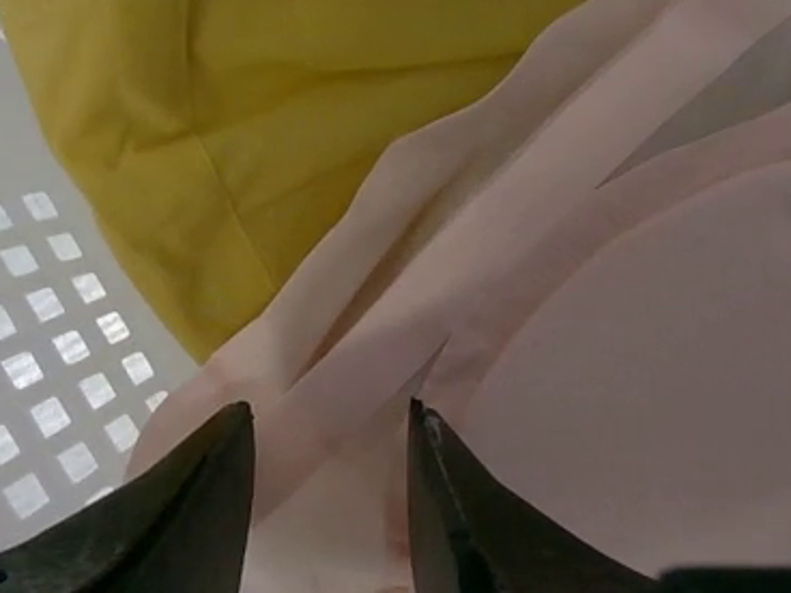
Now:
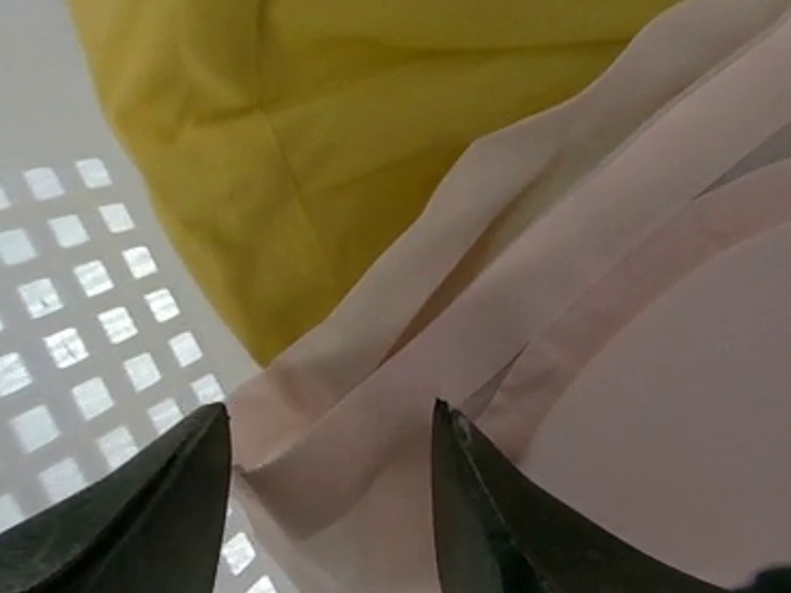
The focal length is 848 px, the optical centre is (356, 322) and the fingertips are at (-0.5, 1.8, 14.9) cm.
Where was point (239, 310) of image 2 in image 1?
[186, 323]
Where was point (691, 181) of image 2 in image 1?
[591, 172]
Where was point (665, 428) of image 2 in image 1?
[572, 409]
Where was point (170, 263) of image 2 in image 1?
[119, 285]
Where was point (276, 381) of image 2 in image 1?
[218, 379]
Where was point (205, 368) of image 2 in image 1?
[157, 385]
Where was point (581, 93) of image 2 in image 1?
[486, 96]
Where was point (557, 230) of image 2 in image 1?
[473, 225]
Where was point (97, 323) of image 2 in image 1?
[51, 346]
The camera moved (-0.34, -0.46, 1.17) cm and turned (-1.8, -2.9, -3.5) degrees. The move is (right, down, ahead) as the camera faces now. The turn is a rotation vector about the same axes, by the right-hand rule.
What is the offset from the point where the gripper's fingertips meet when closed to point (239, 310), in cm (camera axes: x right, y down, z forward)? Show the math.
Same point in image 1: (186, 323)
Lens distortion: small
Without the rotation = (186, 323) rotated by (1.8, 2.9, 3.5) degrees = (231, 287)
Parallax in y = 287 - 310 = -23 px
Pixels from centre = 287 - 322 = -35 px
Depth = (focal length × move down - pixels from centre × move ahead) / parallax = (848 × (-0.46) - (-35) × 1.17) / (-23) = (-390.08 - (-40.95)) / (-23) = -349.13 / (-23) = 15.2 cm
Right of the camera = (x - centre x) × depth / focal length = (239 - 356) × 15.2 / 848 = -2.1 cm
Down from the camera = (y - centre y) × depth / focal length = (310 - 322) × 15.2 / 848 = -0.2 cm
From the fingertips = (right, down, depth) - fingertips = (-2.1, -0.2, 15.2) - (-0.5, 1.8, 14.9) = (-1.6, -2.0, 0.3) cm
If I closed now, would that point be between the fingertips? no
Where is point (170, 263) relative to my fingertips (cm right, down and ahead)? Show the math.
Same point in image 1: (119, 285)
Lens distortion: small
Without the rotation = (119, 285) rotated by (1.8, 2.9, 3.5) degrees = (168, 246)
Parallax in y = 246 - 263 = -17 px
Pixels from centre = 246 - 322 = -76 px
Depth = (focal length × move down - pixels from centre × move ahead) / parallax = (848 × (-0.46) - (-76) × 1.17) / (-17) = (-390.08 - (-88.92)) / (-17) = -301.16 / (-17) = 17.7 cm
Right of the camera = (x - centre x) × depth / focal length = (170 - 356) × 17.7 / 848 = -3.9 cm
Down from the camera = (y - centre y) × depth / focal length = (263 - 322) × 17.7 / 848 = -1.2 cm
From the fingertips = (right, down, depth) - fingertips = (-3.9, -1.2, 17.7) - (-0.5, 1.8, 14.9) = (-3.4, -3.0, 2.8) cm
If I closed now, would that point be between the fingertips? no
